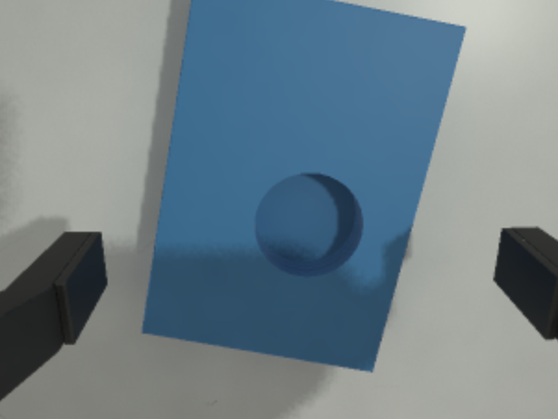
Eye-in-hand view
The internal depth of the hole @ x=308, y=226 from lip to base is 1.2 cm.
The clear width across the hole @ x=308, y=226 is 3.3 cm.
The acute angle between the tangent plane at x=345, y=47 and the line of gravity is 90°.
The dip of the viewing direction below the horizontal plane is 73°.
